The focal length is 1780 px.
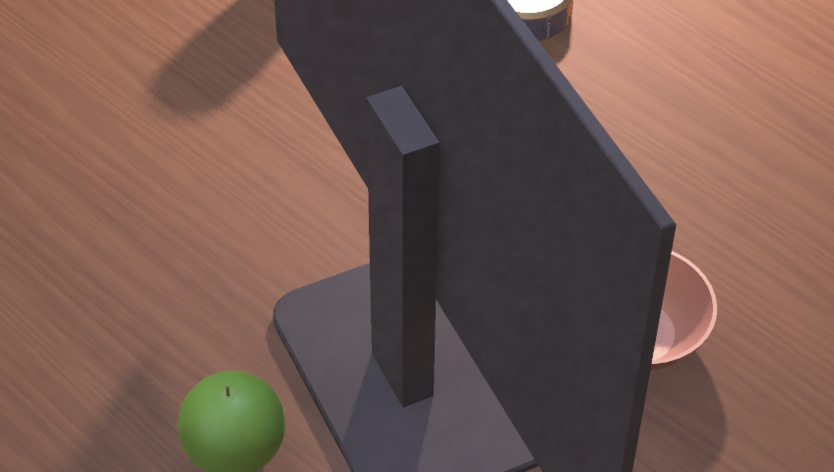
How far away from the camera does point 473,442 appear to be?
1.281 metres

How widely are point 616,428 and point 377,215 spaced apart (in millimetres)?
276

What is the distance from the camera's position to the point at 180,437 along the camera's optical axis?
1248 millimetres

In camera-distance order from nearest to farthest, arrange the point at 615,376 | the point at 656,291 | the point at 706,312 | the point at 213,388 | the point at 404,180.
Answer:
1. the point at 656,291
2. the point at 615,376
3. the point at 404,180
4. the point at 213,388
5. the point at 706,312

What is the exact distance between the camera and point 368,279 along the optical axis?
54.29 inches

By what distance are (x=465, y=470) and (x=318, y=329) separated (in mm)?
166

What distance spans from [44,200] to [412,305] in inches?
15.15

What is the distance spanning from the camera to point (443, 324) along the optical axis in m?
1.351

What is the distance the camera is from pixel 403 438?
50.53 inches

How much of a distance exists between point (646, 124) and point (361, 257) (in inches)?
11.02

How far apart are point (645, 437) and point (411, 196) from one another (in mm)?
295

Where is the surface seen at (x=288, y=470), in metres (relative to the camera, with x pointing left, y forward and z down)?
(0.092, 1.277, 0.168)

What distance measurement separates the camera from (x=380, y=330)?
4.226 feet

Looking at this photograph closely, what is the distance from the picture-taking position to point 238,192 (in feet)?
4.760

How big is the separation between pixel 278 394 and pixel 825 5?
63.8 cm

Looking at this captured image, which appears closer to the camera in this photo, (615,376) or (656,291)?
(656,291)

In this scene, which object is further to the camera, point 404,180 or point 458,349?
point 458,349

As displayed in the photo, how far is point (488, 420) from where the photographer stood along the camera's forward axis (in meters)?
1.294

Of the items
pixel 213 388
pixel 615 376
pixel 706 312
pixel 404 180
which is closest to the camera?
pixel 615 376

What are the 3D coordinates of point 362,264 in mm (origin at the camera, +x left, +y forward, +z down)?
(43, 1402, 22)

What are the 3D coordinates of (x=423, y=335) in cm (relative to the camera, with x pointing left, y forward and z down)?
(-0.4, 124.6, 7.0)

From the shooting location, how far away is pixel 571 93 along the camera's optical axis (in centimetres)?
90.2
